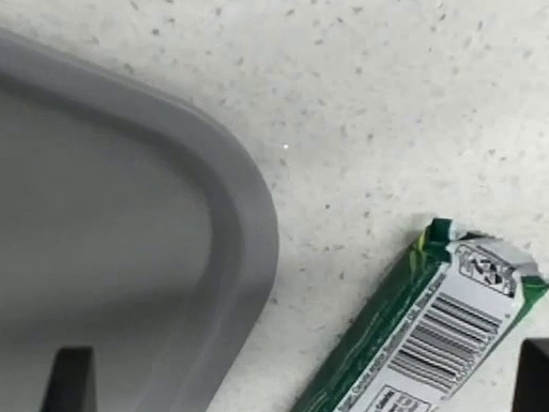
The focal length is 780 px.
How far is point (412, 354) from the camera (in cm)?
26.1
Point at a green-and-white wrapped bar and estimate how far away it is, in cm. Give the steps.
Pixel: (398, 370)
Opposite edges: (352, 321), (444, 400)
Span in pixels = sqrt((444 - 352)**2 + (400 - 321)**2) = 121 px
Actual span ~ 4.1 cm
Distance = focal length * actual span / span in pixels = 780 * 4.1 / 121 = 26.4 cm
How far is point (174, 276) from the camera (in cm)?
26.9
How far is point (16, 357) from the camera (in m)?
0.29
